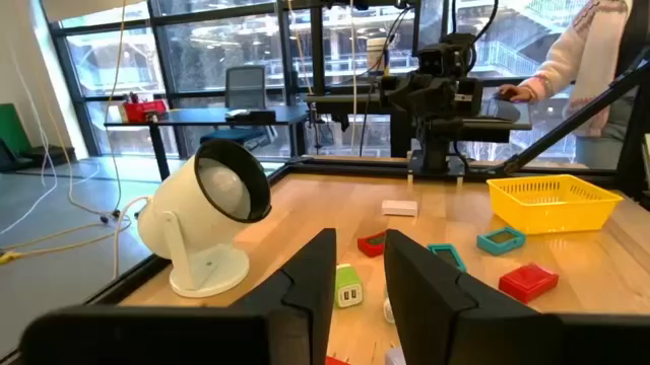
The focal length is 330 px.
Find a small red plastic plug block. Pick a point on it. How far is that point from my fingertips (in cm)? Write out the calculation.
Where the fingertips would meet: at (358, 243), depth: about 11.0 cm
Small red plastic plug block: at (531, 280), depth: about 37.6 cm
Ahead = object depth - fingertip depth = 37.6 - 11.0 = 26.6 cm
Right of the fingertips: about 22.5 cm
Down from the fingertips: about 9.0 cm
Straight-line distance = sqrt(ahead^2 + right^2 + down^2) = sqrt(26.6^2 + 22.5^2 + 9.0^2) = 36.0 cm
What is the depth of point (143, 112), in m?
2.56
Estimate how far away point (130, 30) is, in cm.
349.3
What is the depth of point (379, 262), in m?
0.46
